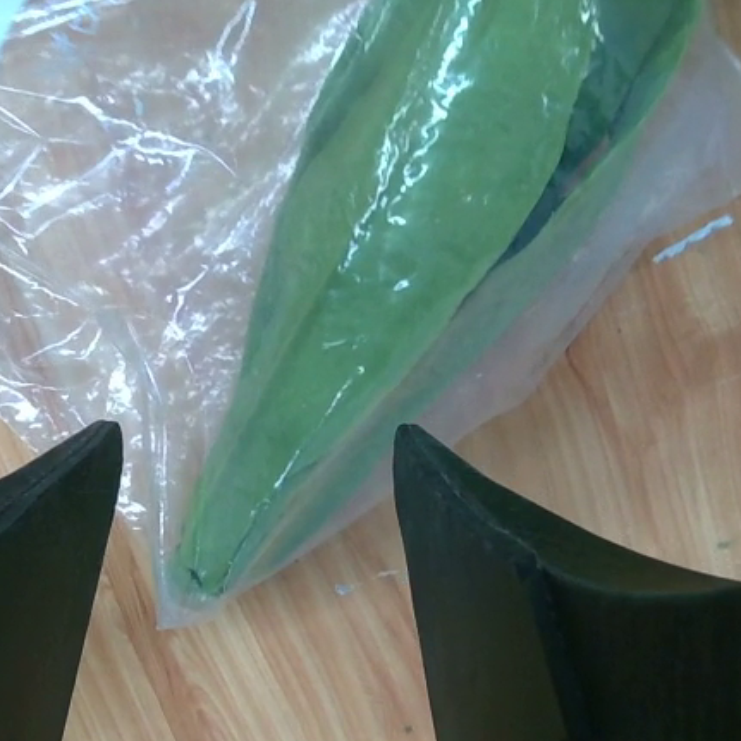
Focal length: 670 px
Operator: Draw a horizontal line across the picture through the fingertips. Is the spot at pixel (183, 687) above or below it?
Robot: below
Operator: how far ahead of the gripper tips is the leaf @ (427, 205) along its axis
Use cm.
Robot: about 4.6 cm
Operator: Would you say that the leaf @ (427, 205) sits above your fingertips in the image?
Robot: yes
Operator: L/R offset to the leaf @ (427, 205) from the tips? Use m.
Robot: right: 0.040 m
